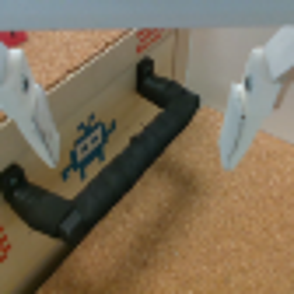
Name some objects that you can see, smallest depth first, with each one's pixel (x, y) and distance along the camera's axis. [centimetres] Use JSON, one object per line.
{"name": "red object", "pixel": [8, 40], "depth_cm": 32.6}
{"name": "wooden drawer", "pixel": [103, 89], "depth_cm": 36.6}

